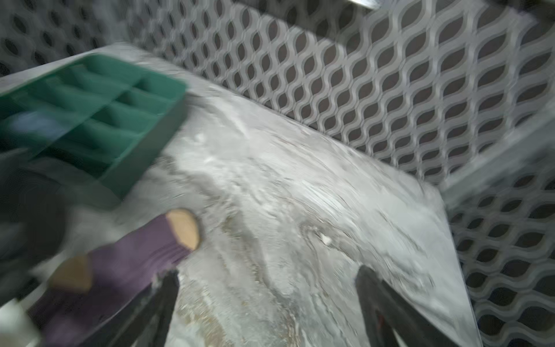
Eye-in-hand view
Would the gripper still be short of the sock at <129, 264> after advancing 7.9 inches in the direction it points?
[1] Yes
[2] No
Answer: 2
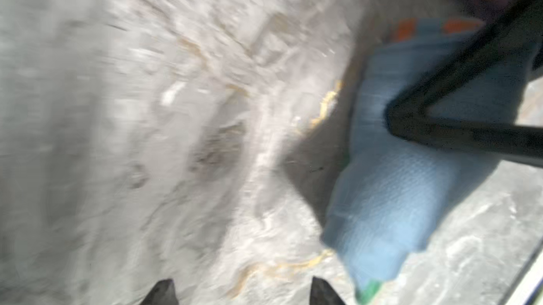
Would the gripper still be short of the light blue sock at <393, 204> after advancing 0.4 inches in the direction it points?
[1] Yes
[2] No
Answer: 1
